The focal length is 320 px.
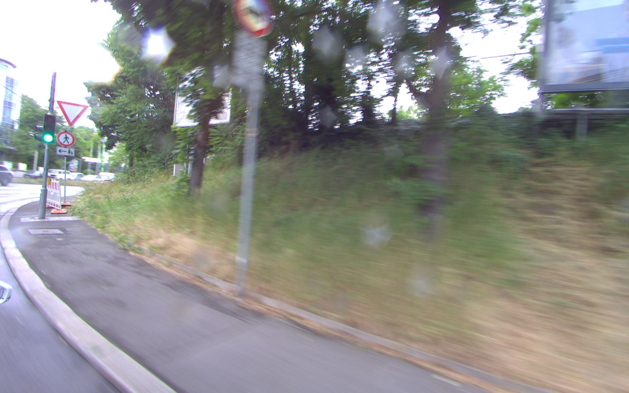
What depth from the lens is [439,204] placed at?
4.62 metres

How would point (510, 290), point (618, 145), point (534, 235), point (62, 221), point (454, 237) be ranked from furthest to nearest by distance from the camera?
point (62, 221) → point (618, 145) → point (534, 235) → point (454, 237) → point (510, 290)

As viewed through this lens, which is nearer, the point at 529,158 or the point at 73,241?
the point at 73,241

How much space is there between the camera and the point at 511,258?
411cm

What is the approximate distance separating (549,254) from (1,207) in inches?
661

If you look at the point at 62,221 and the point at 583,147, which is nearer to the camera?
the point at 583,147

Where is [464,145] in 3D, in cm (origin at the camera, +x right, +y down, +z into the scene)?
(380, -147, 830)

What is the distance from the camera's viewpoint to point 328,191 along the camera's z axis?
7.84 meters

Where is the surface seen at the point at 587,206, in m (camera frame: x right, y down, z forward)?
(4.87, 0.02, 5.80)

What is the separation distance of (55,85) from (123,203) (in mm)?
3930

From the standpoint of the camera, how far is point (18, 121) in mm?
54396

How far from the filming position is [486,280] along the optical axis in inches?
160

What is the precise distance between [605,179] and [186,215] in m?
8.44

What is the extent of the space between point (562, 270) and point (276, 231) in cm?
467

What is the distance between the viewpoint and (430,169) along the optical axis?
15.3ft

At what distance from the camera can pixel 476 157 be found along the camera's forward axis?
7793 millimetres

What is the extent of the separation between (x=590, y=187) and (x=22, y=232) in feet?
39.7

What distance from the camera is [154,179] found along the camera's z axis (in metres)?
16.0

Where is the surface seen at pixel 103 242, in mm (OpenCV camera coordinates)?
(-4718, 789, 7161)

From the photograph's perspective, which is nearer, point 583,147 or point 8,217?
point 583,147

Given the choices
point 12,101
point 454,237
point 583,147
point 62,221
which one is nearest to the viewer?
point 454,237

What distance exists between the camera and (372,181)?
7.45 m

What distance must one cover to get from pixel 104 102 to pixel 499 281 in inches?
904
